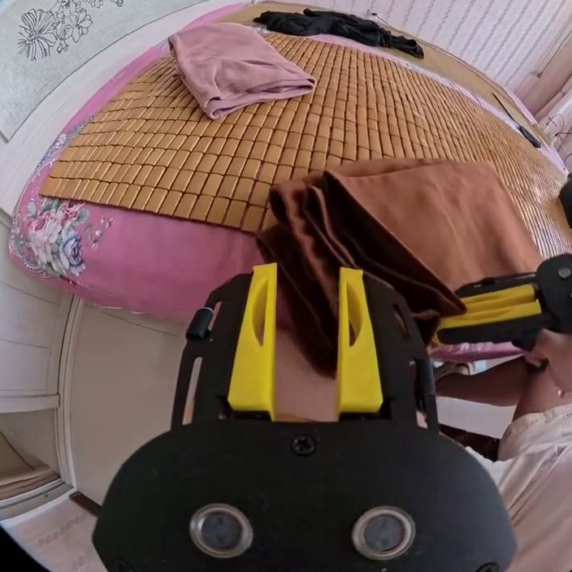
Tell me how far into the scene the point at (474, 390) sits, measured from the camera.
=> Close to 0.51 meters.
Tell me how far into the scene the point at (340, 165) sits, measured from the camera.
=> Close to 0.30 meters.
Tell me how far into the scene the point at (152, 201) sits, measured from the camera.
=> Close to 0.26 meters.
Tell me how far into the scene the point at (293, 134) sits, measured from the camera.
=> Close to 0.31 meters.
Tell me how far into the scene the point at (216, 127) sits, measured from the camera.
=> Close to 0.31 meters.
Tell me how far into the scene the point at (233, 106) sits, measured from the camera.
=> Close to 0.31 meters.
